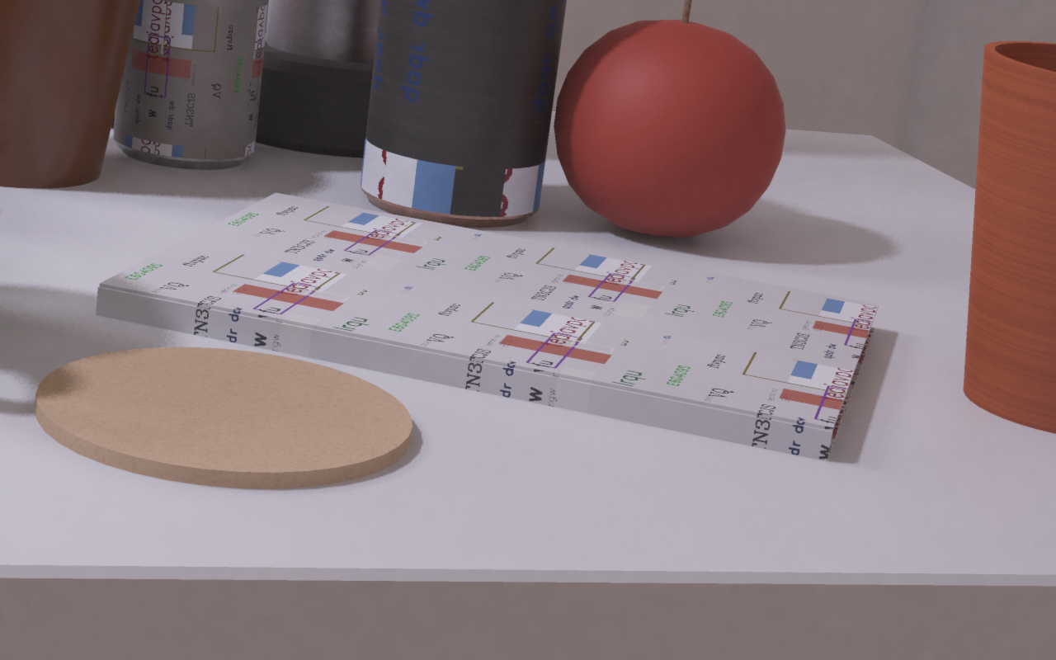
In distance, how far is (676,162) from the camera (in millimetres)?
743

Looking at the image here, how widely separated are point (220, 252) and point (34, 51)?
11.7 centimetres

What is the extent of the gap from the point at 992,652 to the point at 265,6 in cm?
40.6

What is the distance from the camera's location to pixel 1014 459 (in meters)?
0.58

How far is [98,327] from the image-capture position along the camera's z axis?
59.1cm

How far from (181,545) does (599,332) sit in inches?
7.71

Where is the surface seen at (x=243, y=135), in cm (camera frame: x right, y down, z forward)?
(-10.6, -7.2, 79.7)

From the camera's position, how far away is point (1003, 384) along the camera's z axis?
616 millimetres

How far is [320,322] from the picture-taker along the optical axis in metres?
0.59

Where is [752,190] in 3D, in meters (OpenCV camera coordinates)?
(0.080, -0.050, 0.763)

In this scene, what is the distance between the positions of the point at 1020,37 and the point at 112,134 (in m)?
3.88

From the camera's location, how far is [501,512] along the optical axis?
49.5 cm

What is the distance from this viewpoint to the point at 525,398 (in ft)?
1.89

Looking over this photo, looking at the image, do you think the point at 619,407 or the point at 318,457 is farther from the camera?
the point at 619,407

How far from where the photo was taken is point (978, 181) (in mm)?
619

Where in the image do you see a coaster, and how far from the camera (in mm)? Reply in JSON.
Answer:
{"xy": [223, 417], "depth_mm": 521}

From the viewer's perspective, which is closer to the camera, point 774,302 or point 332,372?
point 332,372

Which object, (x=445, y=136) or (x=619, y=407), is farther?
(x=445, y=136)
